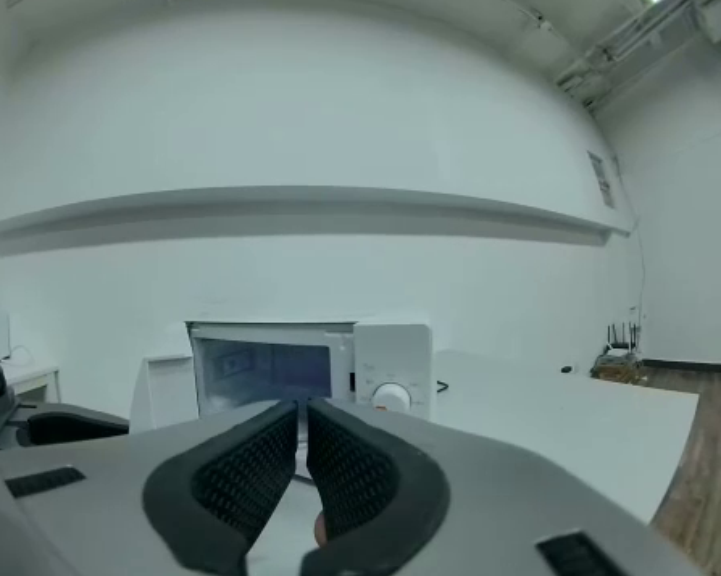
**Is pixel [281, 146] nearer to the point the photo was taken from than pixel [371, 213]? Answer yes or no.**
yes

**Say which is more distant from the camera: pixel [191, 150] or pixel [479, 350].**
pixel [479, 350]

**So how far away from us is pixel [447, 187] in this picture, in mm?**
1105 millimetres

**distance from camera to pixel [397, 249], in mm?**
1163 millimetres

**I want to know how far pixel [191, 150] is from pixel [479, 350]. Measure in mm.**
1677 millimetres

